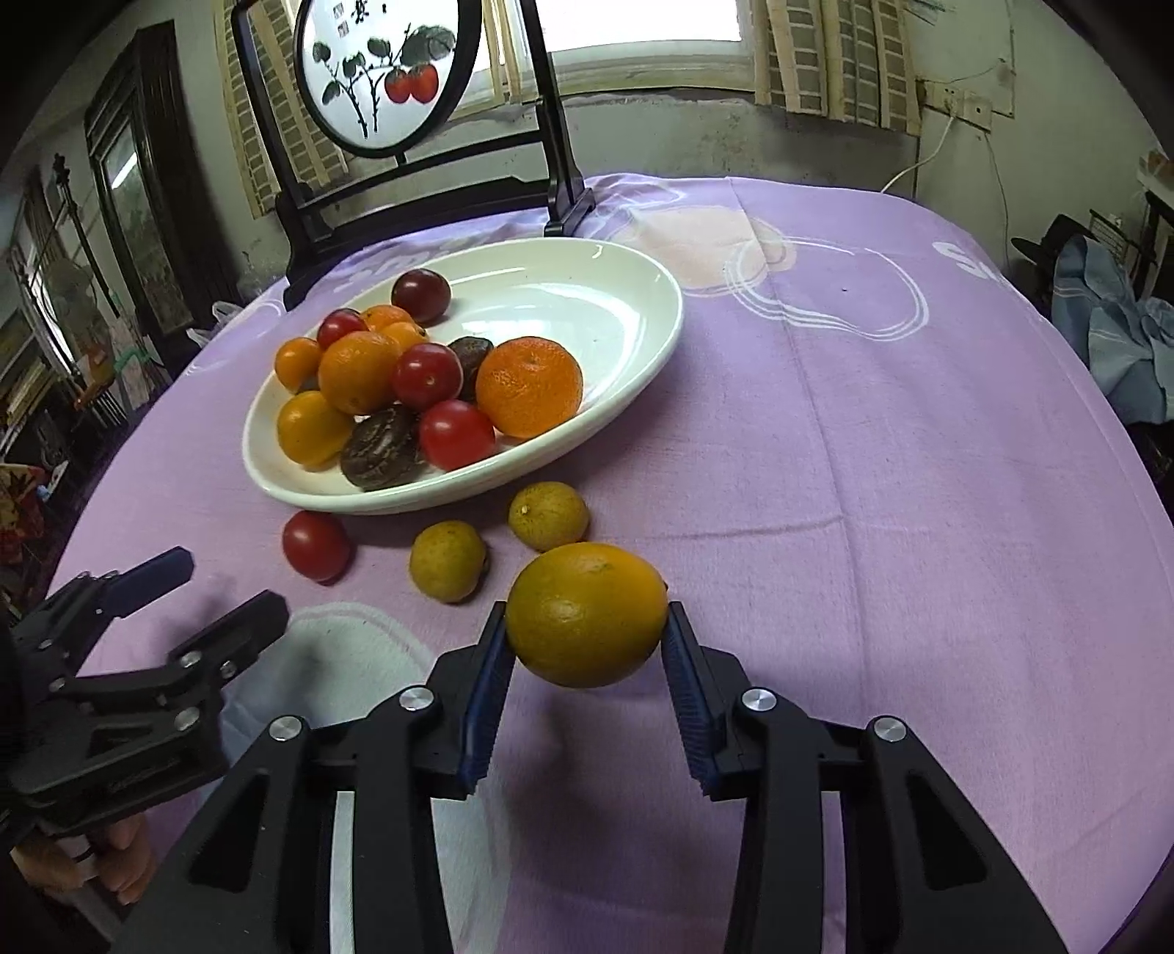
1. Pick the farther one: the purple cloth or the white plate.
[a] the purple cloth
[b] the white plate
b
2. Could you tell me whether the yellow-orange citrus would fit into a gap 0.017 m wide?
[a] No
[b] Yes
a
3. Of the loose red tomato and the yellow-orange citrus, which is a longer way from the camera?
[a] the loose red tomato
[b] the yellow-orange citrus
a
